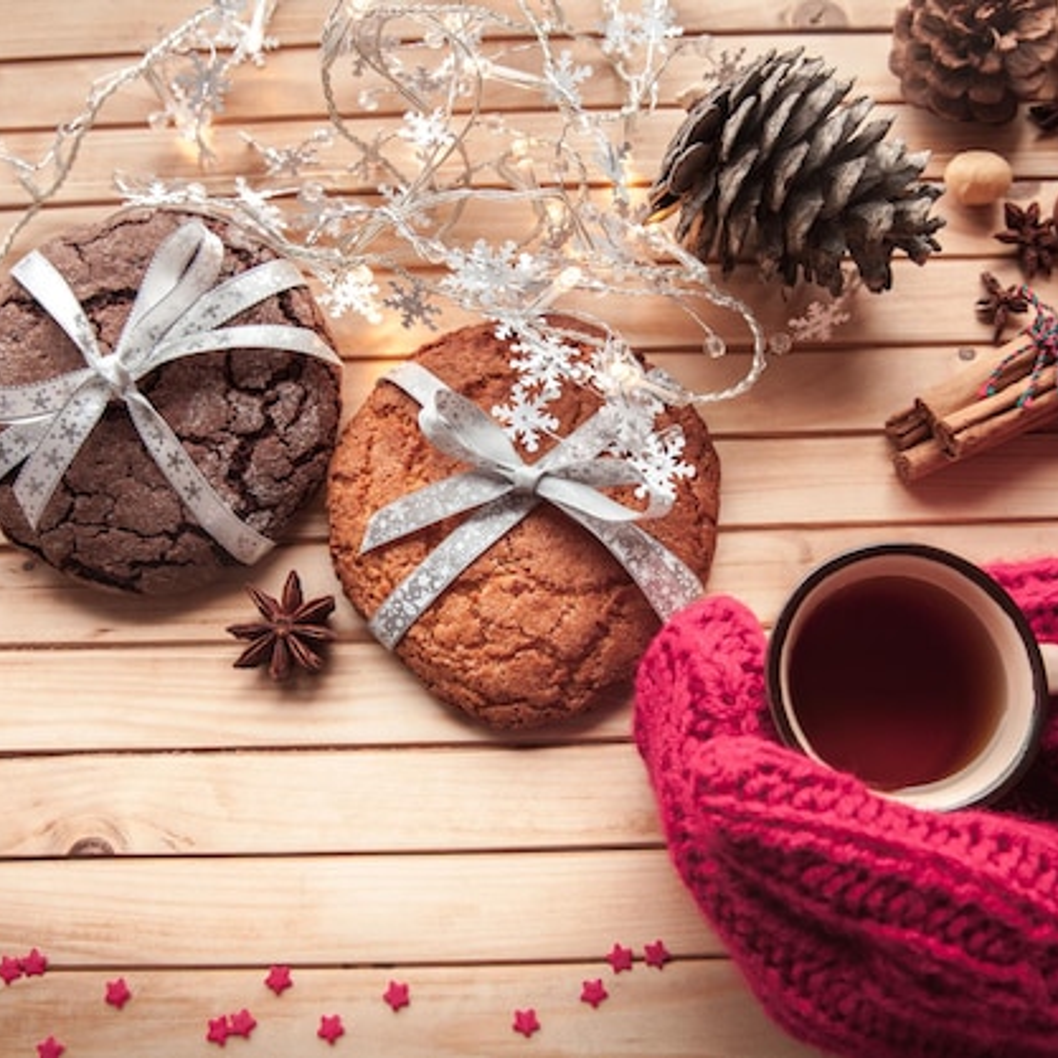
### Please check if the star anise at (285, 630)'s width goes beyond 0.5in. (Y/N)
Y

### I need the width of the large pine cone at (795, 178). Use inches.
~2.0in

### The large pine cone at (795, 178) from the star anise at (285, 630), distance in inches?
~6.5in

